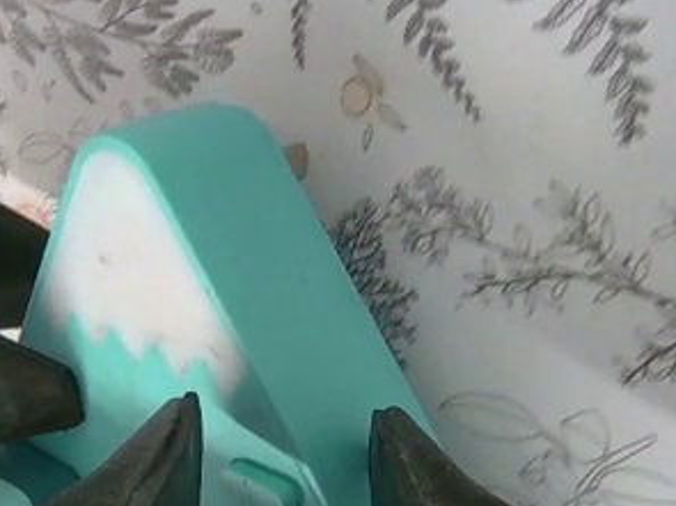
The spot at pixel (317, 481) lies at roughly 144 millimetres from the camera.
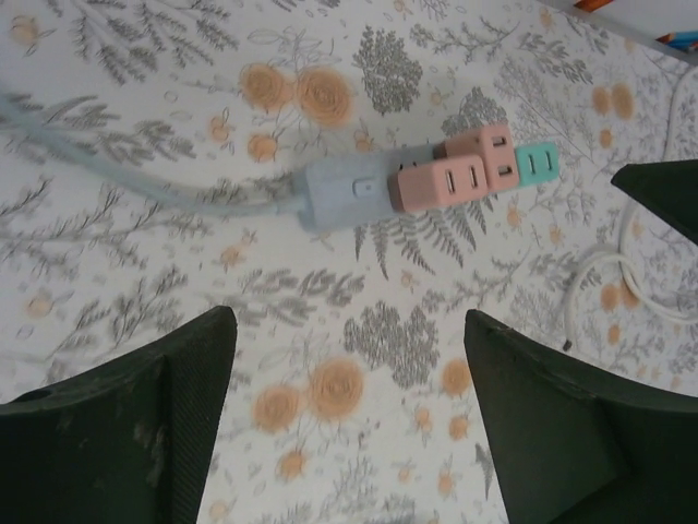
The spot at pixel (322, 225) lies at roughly 256 millimetres from the camera.
